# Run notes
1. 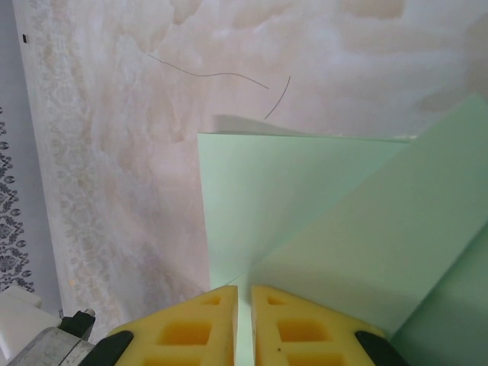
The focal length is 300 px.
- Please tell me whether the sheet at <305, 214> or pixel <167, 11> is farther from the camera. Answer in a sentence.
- I think pixel <167, 11>.
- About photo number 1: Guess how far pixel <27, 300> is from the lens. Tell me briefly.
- About 0.12 metres.
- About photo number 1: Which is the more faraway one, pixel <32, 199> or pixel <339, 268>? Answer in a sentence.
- I'd go with pixel <32, 199>.
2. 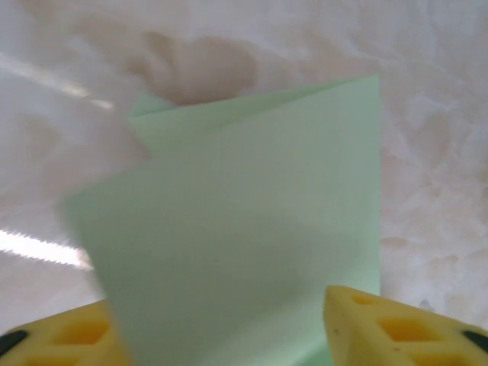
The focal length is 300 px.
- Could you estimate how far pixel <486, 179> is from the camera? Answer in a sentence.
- I'd say 0.15 metres.
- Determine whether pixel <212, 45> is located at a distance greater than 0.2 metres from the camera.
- No.
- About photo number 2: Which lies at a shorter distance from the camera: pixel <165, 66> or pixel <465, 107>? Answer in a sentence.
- I'd say pixel <165, 66>.
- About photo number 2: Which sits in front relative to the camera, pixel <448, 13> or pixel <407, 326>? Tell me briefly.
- Closer: pixel <407, 326>
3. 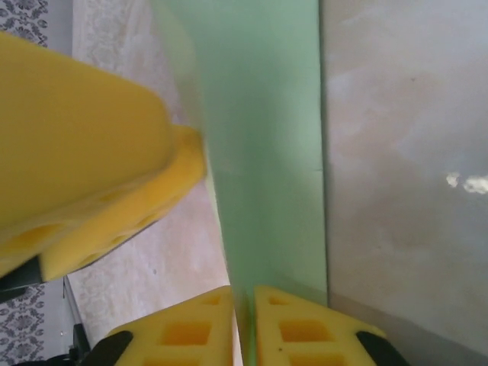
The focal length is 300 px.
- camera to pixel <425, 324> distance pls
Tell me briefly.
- 0.06 metres from the camera.
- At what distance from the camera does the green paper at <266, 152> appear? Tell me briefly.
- 0.09 metres.
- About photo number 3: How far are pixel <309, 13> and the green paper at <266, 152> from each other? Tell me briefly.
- 0.04 metres
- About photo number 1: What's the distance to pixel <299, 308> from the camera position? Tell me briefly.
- Roughly 0.07 metres.
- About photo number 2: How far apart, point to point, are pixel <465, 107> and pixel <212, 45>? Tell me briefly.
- Roughly 0.12 metres in a straight line.
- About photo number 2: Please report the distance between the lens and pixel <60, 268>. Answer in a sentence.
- Pixel <60, 268> sits about 0.11 metres away.
